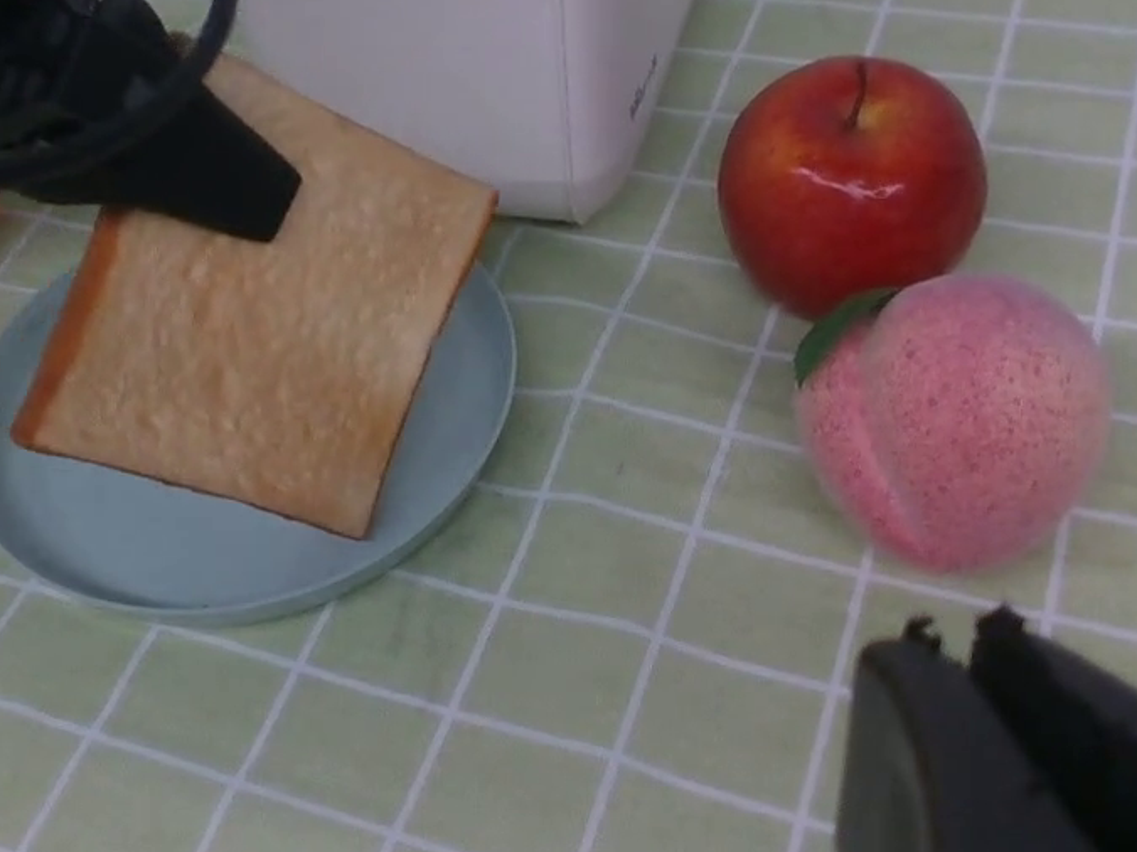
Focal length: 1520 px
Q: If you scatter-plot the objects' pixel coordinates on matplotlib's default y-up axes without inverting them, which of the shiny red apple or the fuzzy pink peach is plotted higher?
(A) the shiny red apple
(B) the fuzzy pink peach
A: B
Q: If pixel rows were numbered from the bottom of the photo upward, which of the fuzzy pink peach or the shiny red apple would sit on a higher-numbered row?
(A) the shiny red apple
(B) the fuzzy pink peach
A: A
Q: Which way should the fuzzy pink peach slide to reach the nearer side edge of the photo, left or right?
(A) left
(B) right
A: B
